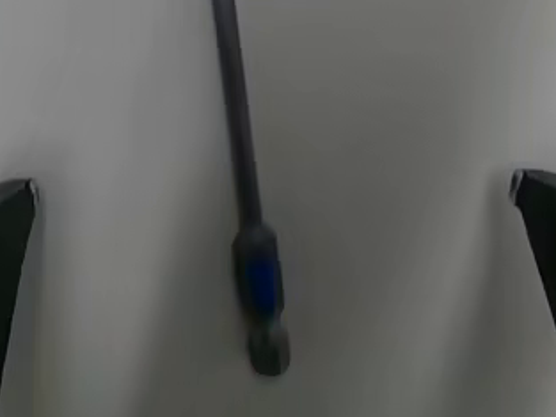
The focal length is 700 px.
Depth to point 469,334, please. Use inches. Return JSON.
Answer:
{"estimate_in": 4.7}
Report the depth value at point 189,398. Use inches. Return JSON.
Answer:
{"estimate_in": 4.5}
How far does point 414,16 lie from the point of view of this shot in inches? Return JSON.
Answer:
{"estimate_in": 4.2}
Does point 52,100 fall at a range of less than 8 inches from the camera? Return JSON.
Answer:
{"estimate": true}
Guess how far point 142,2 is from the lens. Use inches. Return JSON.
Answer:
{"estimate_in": 3.9}
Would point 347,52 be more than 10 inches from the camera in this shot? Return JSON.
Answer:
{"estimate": false}
